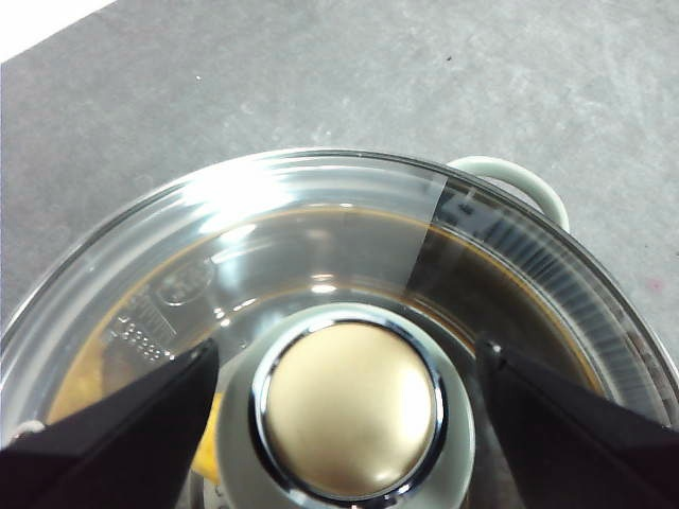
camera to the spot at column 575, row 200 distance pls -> 14.9 inches
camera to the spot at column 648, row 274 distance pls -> 13.8 inches
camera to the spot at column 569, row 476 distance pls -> 3.5 inches
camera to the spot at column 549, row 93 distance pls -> 17.0 inches
